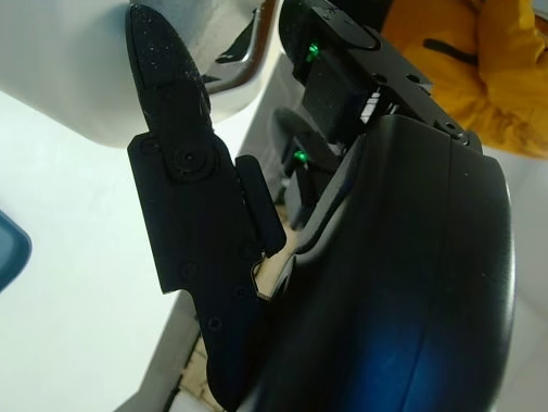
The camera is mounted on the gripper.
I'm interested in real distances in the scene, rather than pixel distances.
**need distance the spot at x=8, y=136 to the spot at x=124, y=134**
Roughly 19.1 centimeters

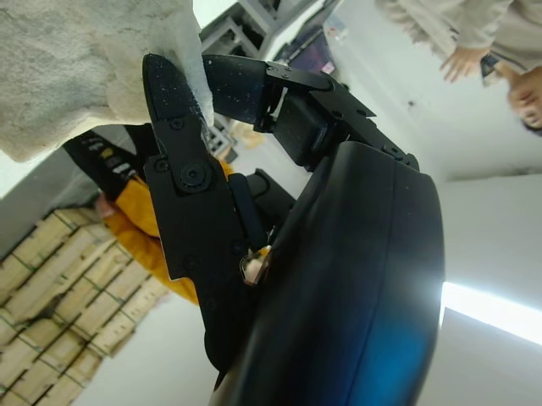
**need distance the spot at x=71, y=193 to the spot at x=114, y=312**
Roughly 157.3 centimeters

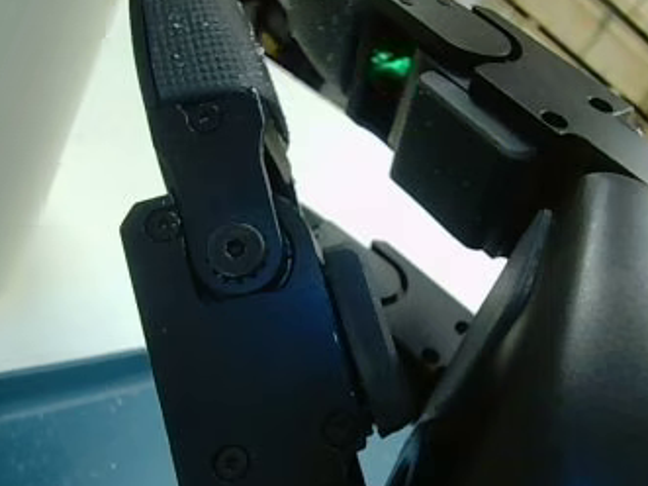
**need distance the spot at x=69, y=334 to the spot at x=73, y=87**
Roughly 9.6 centimeters

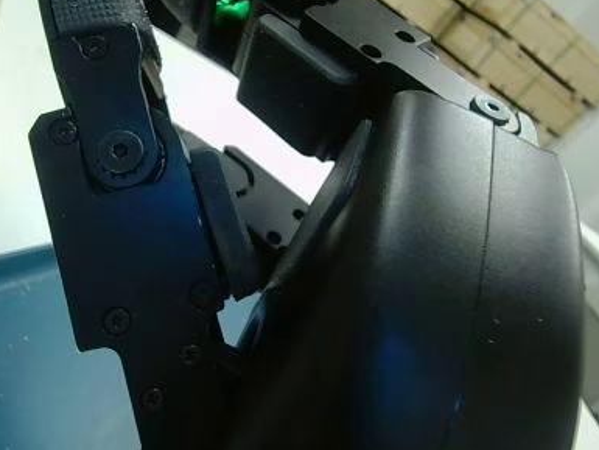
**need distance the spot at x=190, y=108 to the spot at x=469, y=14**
Roughly 362.2 centimeters

